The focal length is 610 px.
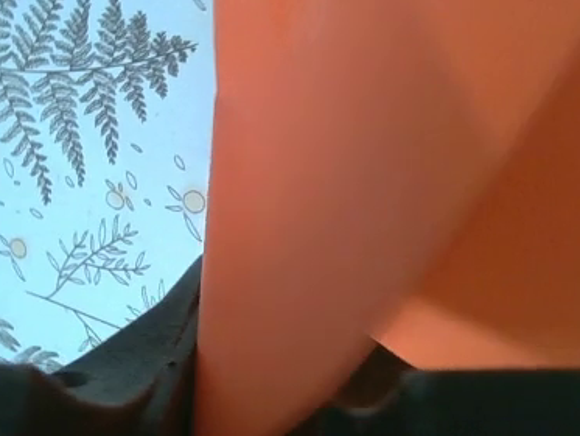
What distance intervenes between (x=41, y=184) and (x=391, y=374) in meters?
0.194

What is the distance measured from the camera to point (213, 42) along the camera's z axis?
7.73 inches

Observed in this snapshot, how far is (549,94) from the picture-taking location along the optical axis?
0.160 metres

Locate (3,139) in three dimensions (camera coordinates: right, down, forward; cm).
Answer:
(-11.6, -3.2, 23.9)

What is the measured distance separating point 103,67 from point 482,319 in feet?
0.496

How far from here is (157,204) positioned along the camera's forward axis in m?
0.216

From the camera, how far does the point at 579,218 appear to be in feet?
0.533

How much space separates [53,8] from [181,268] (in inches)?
4.22

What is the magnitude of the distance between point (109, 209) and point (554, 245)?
0.149m

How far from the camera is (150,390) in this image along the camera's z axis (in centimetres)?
7.2

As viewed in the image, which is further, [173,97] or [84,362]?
[173,97]

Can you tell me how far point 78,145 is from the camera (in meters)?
0.225

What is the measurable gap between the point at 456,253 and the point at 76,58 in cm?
14.9

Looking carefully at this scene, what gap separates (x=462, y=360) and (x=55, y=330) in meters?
0.161

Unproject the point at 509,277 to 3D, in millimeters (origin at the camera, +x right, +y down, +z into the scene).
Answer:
(59, 16, 169)

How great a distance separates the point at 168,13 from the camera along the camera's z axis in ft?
0.657

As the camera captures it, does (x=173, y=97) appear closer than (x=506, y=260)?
No

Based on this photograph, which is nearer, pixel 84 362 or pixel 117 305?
pixel 84 362

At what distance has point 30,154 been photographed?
0.235 m

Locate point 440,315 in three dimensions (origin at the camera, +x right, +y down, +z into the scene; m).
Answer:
(0.042, 0.027, 0.175)

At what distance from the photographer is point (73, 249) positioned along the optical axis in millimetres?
235

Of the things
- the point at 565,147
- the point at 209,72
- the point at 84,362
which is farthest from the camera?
the point at 209,72

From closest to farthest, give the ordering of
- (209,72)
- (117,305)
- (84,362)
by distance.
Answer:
(84,362), (209,72), (117,305)
